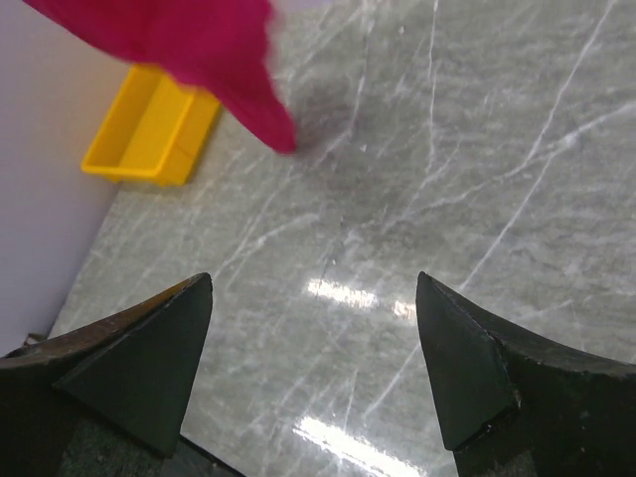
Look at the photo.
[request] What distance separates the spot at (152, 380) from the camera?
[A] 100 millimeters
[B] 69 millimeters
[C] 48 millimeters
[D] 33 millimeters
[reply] A
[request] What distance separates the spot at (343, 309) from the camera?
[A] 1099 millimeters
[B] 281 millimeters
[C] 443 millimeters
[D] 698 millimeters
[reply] C
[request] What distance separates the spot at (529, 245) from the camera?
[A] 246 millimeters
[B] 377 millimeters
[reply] B
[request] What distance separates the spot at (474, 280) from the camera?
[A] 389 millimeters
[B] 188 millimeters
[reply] A
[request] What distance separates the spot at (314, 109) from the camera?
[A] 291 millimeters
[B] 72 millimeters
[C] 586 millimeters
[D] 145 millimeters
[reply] C
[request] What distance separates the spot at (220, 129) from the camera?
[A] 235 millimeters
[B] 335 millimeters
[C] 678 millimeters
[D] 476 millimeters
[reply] C
